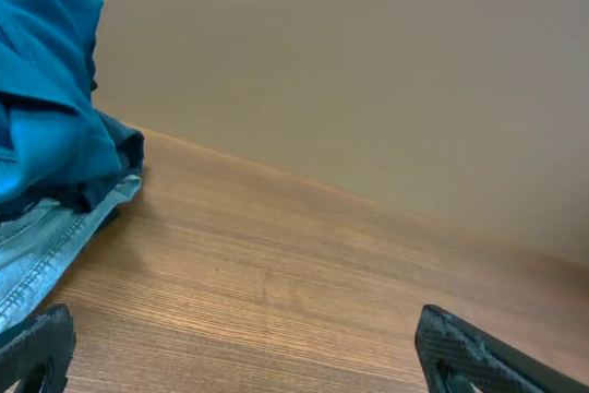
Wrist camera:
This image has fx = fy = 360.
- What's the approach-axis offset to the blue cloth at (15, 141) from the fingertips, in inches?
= 4.8
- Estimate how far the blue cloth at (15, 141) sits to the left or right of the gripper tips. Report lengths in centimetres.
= left by 13.1
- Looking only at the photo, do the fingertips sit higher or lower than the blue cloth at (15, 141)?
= lower
